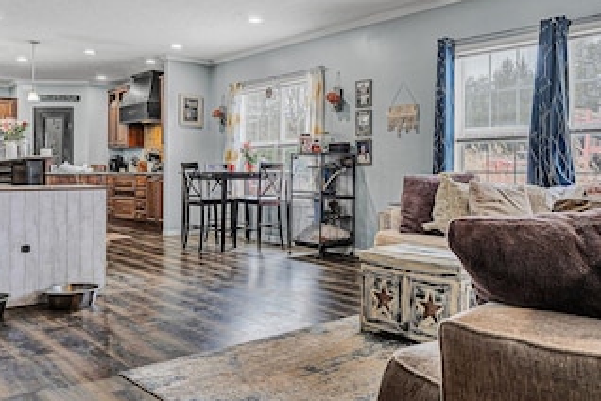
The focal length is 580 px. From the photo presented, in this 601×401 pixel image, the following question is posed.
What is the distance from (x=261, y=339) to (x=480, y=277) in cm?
215

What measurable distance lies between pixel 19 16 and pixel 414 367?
634 centimetres

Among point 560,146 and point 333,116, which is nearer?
point 560,146

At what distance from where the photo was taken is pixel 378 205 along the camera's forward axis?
6.05 meters

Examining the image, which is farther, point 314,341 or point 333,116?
point 333,116

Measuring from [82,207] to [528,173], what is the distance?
11.2 ft

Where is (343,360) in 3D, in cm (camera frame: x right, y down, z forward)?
(22, 78, 288)

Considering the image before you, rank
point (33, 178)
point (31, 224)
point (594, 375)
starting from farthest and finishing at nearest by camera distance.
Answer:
point (33, 178)
point (31, 224)
point (594, 375)

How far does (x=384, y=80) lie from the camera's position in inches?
235

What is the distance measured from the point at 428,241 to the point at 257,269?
200 cm

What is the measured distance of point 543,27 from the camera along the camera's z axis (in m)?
4.47

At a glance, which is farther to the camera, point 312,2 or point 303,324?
point 312,2

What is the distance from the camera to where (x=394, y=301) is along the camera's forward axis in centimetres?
313

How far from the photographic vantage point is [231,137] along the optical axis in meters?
8.38

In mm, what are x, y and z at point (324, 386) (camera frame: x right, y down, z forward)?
(111, 803, 2548)

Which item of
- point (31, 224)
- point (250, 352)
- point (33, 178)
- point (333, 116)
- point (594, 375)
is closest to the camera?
point (594, 375)

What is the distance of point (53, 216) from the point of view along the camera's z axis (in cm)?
416

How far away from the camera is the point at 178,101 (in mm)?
8313

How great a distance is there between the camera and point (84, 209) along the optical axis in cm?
427

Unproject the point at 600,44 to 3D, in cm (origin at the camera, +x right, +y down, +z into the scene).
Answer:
(235, -122, 431)

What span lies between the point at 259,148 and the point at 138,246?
6.72ft

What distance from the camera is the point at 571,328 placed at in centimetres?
109

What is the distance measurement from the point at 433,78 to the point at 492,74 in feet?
1.86
